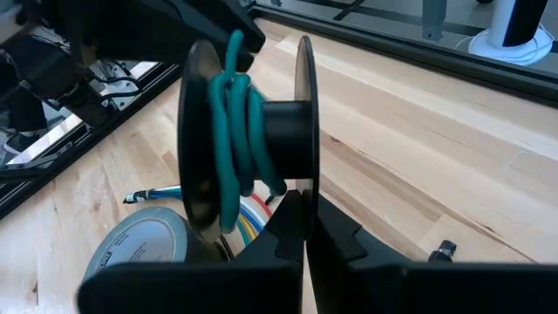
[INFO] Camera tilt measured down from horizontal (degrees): 48°
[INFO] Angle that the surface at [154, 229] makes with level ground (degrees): 17°
